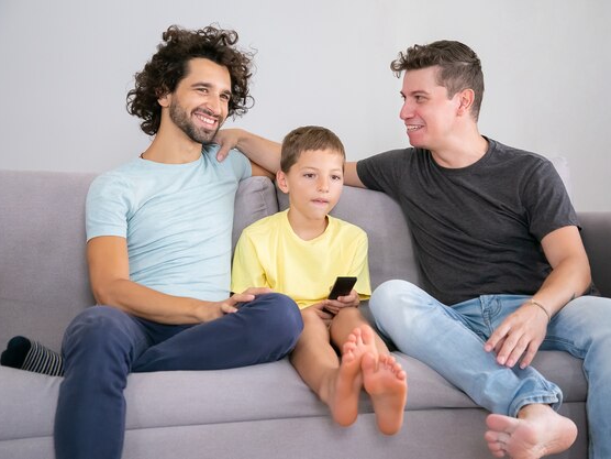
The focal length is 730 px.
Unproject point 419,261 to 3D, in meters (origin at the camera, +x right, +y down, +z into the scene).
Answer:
(0.34, 0.09, 2.18)

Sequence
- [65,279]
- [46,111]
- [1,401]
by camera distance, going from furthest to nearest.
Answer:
1. [46,111]
2. [65,279]
3. [1,401]

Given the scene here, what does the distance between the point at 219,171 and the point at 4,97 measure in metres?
0.97

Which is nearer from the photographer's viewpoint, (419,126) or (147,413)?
(147,413)

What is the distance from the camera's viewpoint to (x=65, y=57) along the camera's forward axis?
262 centimetres

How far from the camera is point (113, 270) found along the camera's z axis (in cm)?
180

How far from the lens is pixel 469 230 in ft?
6.55

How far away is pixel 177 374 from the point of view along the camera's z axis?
1.55m

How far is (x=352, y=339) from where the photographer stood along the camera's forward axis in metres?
1.45

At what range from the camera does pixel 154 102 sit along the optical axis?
2.26 m

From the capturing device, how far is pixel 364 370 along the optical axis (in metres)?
1.42

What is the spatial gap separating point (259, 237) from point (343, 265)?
24 centimetres

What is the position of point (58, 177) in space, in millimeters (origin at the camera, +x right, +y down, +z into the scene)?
(-698, -146, 2085)

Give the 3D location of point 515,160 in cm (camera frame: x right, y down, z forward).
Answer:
(59, -19, 203)

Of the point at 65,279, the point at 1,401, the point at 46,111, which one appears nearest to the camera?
the point at 1,401

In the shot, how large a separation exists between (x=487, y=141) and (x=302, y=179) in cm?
57

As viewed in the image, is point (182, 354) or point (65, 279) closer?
point (182, 354)

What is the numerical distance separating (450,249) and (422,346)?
0.42 meters

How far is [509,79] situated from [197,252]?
1.65 meters

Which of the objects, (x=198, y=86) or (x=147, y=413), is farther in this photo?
(x=198, y=86)

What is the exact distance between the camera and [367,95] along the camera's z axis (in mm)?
2845

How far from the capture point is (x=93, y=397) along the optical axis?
54.5 inches

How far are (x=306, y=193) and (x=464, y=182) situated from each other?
1.45ft
